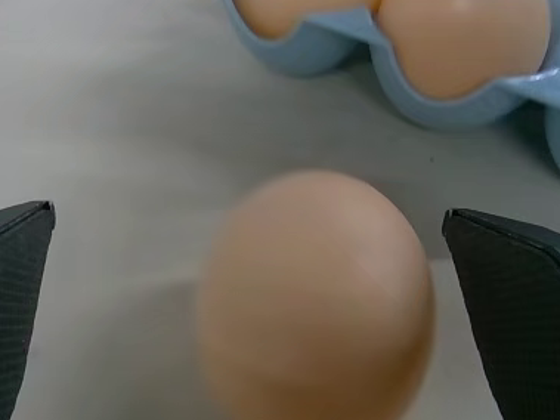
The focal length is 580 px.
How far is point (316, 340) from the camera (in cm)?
8.0
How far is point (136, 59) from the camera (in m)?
0.179
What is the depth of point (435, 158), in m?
0.151
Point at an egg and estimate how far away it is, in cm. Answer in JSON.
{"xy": [318, 300], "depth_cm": 8.0}
